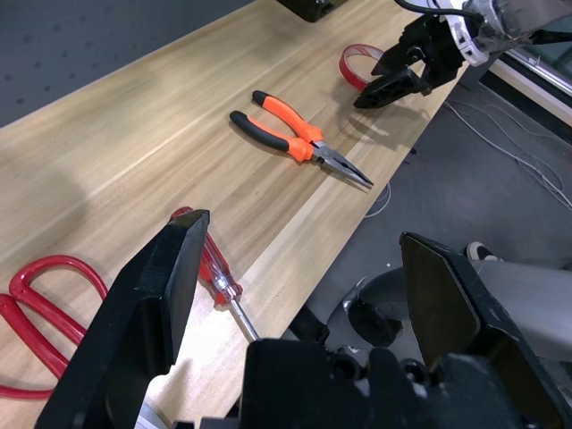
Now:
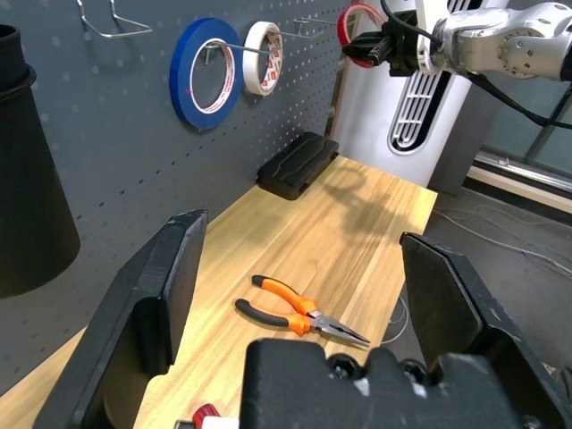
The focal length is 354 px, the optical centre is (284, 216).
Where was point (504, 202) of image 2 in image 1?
[516, 107]
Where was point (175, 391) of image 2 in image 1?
[153, 191]
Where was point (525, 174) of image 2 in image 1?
[549, 79]
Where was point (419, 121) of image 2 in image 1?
out of view
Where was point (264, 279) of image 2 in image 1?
[267, 96]
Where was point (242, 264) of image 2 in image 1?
[243, 78]
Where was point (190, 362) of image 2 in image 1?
[172, 166]
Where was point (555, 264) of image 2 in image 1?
[542, 178]
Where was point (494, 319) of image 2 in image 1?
on the gripper
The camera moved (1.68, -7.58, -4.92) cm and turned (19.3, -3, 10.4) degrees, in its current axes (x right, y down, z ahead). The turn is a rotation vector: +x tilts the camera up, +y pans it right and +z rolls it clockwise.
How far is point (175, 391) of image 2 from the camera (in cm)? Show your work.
In image 1: (153, 191)
Lens distortion: small
With the camera's turn undone = (153, 191) rotated by (-19.3, 3, -10.4) degrees = (177, 335)
Disparity in y = 335 − 391 = -56 px
Pixels from centre = 335 − 216 = 119 px
Depth = (focal length × move down − pixels from centre × move ahead) ÷ disparity = (354 × (-7.58) − 119 × (-4.92)) ÷ (-56) = (-2683.32 − (-585.48)) ÷ (-56) = -2097.84 ÷ (-56) = 37.5 cm
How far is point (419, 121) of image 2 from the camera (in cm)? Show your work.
In image 1: out of view, so can't triangulate
Depth ≈ 102.2 cm
